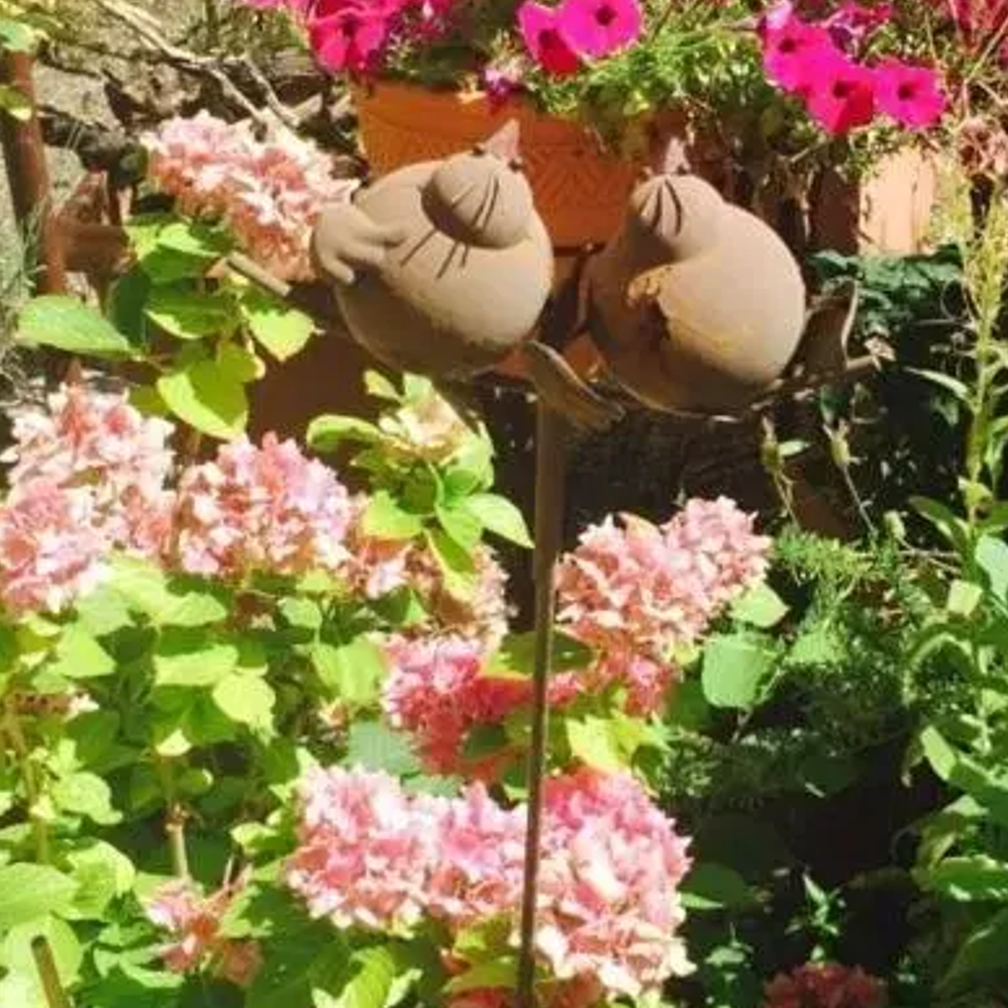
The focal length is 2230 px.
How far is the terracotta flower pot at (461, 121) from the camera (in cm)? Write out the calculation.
Opposite edges: (352, 99), (625, 209)
Physical span: about 34.3 cm
Apparent span = sqrt((625 - 352)^2 + (209 - 99)^2) = 294 px
Distance from the camera = focal length * physical span / apparent span = 2230 * 34.3 / 294 = 260.2 cm
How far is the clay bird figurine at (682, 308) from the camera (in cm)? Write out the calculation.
Opposite edges: (691, 173), (691, 415)
Physical span: about 12.4 cm
Apparent span = 415 - 173 = 242 px
Distance from the camera = focal length * physical span / apparent span = 2230 * 12.4 / 242 = 114.3 cm
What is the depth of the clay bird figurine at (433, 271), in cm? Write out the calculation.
Opposite edges: (337, 312), (548, 230)
Physical span: about 11.5 cm
Apparent span = sqrt((548 - 337)^2 + (312 - 230)^2) = 226 px
Distance from the camera = focal length * physical span / apparent span = 2230 * 11.5 / 226 = 113.5 cm
